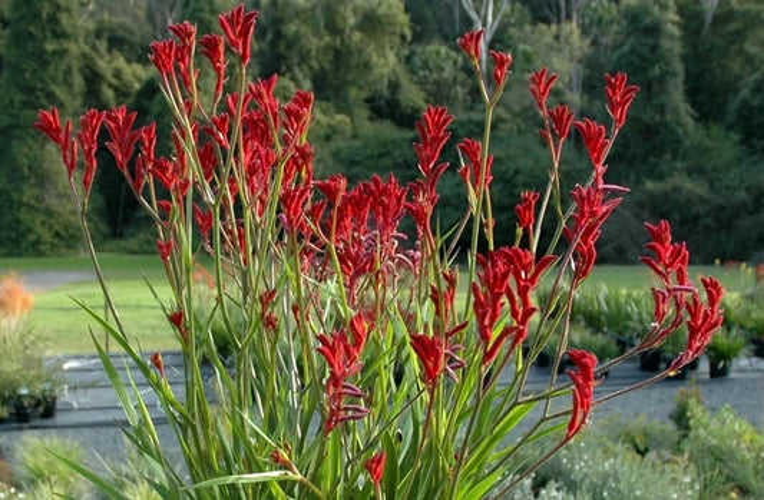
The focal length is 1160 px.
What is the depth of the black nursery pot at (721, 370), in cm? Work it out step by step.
Opposite edges: (708, 369), (730, 369)
Actual size: about 17.6 cm
Size in the image = 730 - 708 = 22 px
Distance from the camera = focal length * actual size / size in the image = 1160 * 17.6 / 22 = 928.0 cm
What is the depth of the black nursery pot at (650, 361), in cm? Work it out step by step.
Opposite edges: (651, 349), (651, 372)
Actual size: about 18.7 cm
Size in the image = 372 - 349 = 23 px
Distance from the camera = focal length * actual size / size in the image = 1160 * 18.7 / 23 = 943.1 cm
